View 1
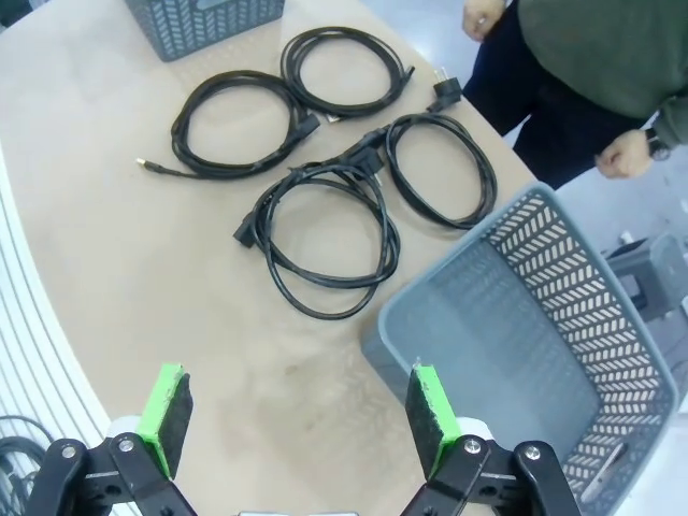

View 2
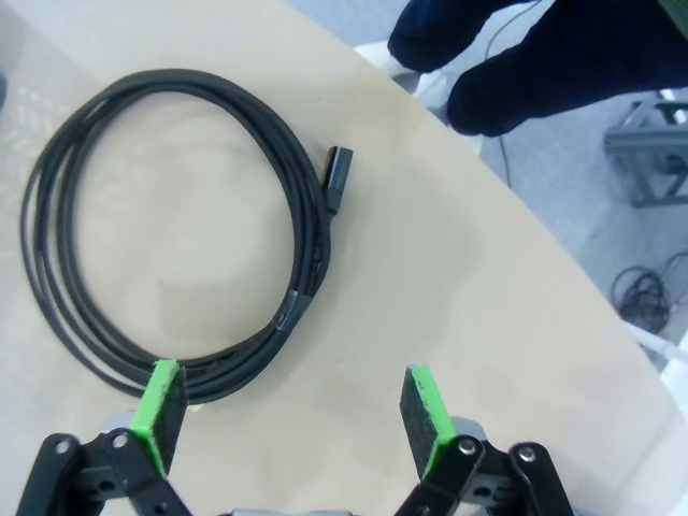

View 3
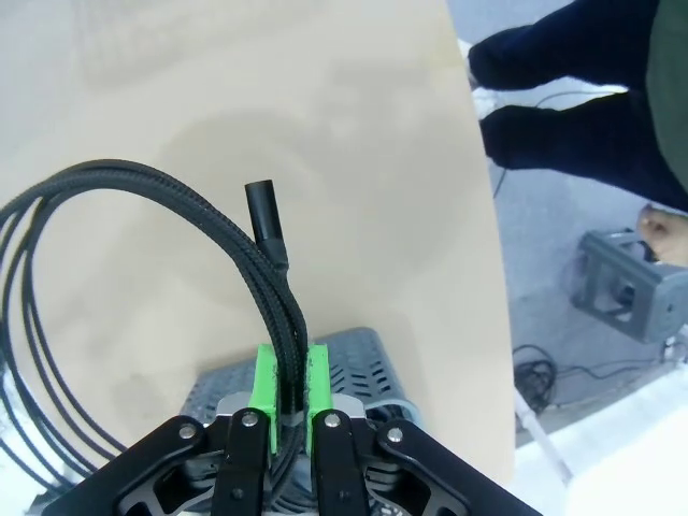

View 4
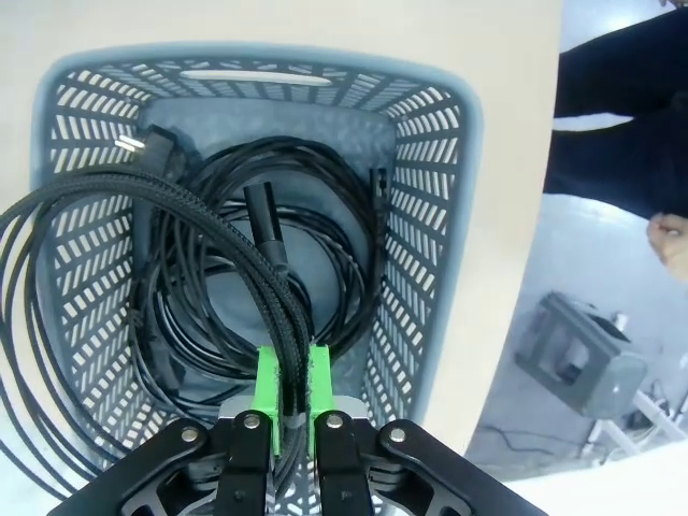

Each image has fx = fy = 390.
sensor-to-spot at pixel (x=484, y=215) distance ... 12 inches.
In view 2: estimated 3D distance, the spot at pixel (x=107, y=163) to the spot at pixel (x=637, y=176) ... 59 inches.
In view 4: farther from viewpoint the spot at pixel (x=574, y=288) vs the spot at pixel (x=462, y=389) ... The spot at pixel (x=574, y=288).
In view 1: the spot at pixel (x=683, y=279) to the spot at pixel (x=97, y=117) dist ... 70 inches.
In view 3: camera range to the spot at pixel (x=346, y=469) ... 3 inches.
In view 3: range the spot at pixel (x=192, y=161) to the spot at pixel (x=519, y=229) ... 47 inches.
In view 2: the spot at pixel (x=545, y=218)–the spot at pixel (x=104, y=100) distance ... 48 inches.
